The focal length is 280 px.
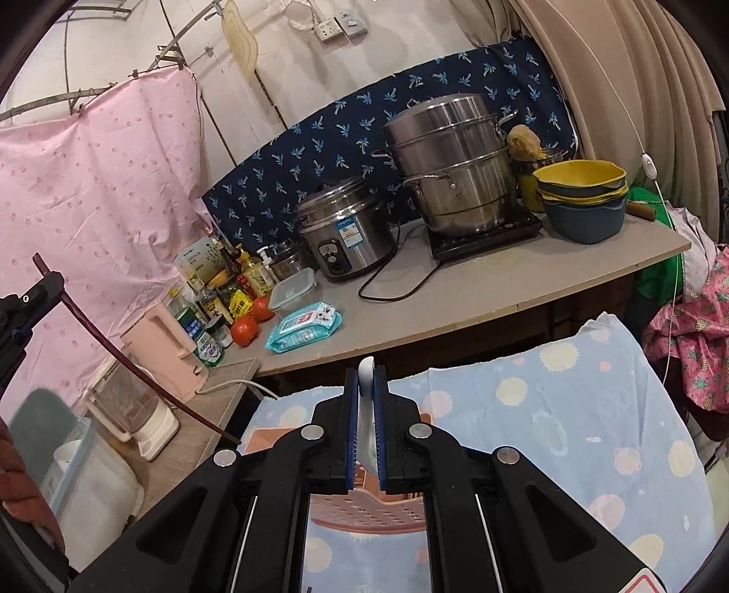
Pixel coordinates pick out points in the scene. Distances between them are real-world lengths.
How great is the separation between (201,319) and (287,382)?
16.91 inches

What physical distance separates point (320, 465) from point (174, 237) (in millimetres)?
1147

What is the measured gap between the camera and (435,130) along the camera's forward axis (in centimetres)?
48.2

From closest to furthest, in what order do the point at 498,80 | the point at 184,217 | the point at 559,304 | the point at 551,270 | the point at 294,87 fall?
the point at 551,270, the point at 559,304, the point at 498,80, the point at 294,87, the point at 184,217

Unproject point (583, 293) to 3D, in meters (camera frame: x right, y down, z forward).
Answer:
(0.506, -0.031, 0.515)

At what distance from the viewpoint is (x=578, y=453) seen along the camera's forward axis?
0.215 meters

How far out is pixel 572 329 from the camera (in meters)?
0.582

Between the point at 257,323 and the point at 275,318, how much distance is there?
77 mm

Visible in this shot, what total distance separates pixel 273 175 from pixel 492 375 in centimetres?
97.7

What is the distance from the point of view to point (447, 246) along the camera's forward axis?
24.94 inches

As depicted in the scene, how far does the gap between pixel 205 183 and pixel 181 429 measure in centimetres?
104.1

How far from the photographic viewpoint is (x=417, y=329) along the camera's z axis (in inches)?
19.81

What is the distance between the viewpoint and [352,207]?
72.1cm

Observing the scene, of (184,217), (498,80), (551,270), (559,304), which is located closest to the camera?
(551,270)

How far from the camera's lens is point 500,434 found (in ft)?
0.956

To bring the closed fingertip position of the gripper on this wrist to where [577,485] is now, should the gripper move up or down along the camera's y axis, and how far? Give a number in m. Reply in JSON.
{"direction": "down", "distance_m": 0.151}

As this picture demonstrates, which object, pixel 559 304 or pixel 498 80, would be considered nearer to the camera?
pixel 559 304

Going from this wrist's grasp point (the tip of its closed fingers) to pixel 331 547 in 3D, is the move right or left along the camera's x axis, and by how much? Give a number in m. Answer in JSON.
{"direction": "left", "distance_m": 0.043}

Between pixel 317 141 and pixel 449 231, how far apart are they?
57.5cm

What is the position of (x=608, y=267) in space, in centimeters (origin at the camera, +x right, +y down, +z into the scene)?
(45.5, -7.4, 38.3)

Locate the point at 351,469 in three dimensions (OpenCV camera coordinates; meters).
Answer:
(-0.004, 0.041, 0.062)

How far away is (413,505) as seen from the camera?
19.1 centimetres

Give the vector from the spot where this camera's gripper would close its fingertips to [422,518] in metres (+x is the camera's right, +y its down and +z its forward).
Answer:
(0.054, 0.175, 0.090)

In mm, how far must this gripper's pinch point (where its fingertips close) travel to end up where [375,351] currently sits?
423

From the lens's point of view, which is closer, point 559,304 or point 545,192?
point 545,192

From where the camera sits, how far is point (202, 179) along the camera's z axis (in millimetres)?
1022
